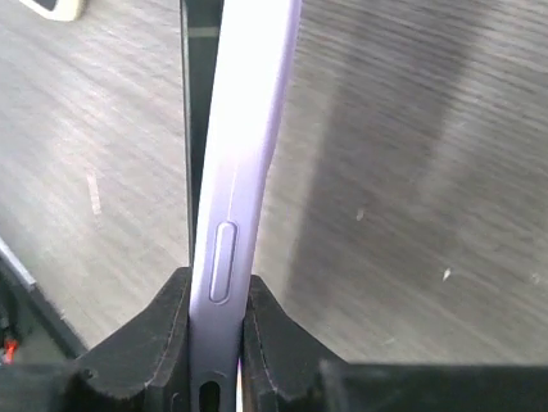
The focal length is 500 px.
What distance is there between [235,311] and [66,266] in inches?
9.92

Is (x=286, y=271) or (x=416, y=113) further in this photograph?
(x=286, y=271)

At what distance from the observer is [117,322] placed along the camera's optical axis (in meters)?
0.28

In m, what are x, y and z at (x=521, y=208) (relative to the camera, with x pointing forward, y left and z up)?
(0.147, -0.069, -0.001)

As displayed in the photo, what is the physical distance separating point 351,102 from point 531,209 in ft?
0.21

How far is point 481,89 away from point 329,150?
0.176ft

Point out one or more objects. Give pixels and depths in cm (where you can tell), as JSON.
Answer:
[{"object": "flat black glass-fronted phone", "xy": [202, 85]}, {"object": "lilac soft-plastic phone case", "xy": [257, 111], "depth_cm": 8.3}]

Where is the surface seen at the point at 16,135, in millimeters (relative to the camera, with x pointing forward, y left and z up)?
(335, 180, 49)

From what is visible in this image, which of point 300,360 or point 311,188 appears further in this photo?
point 311,188

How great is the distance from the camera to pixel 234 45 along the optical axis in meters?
0.08

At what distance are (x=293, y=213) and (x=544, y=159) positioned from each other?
0.283ft

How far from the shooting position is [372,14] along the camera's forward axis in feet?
0.55

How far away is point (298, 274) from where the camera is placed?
0.20m

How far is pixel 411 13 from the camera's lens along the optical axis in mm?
159

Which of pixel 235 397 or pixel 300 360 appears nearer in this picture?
pixel 300 360

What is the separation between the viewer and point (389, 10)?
0.16 meters

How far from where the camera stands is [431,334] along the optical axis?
0.17 meters

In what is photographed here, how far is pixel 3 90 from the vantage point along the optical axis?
1.113ft
